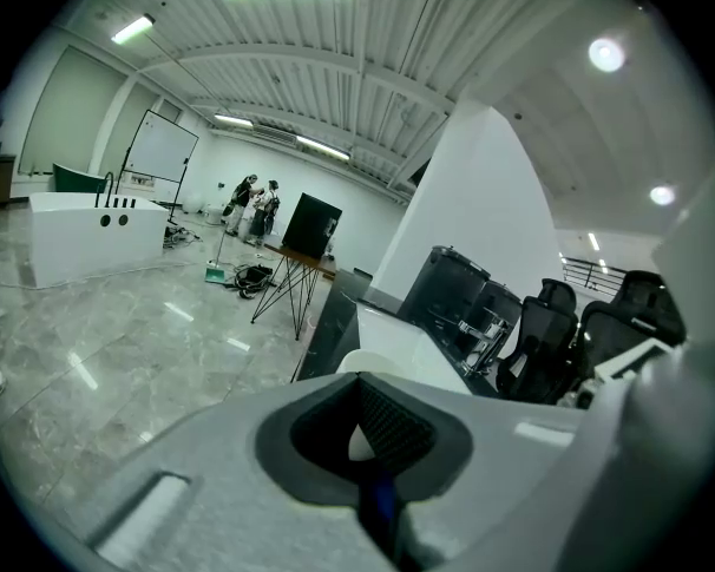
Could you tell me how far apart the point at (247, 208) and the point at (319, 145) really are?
2.20 meters

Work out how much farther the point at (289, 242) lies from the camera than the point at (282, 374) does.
0.33 meters

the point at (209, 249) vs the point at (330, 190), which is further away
the point at (330, 190)

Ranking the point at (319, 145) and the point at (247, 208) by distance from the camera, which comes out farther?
the point at (247, 208)

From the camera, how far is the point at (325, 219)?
1.51 meters

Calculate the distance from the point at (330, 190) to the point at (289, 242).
3.31 meters

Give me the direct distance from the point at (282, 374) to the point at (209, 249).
2.61 meters

